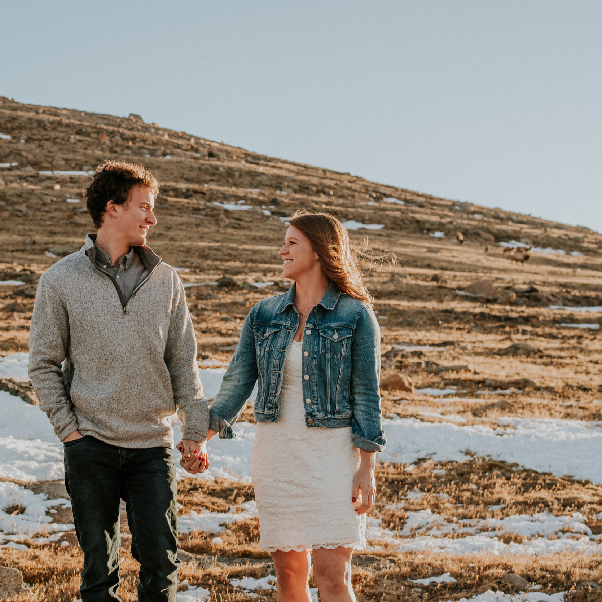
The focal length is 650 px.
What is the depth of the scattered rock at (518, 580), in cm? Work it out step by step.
Edge pixels: (504, 574), (528, 590)
Actual span ≈ 24.2 cm
Apparent span = √((528 - 504)² + (590 - 574)²) = 29 px
Depth = focal length × actual span / apparent span = 650 × 24.2 / 29 = 542.4 cm
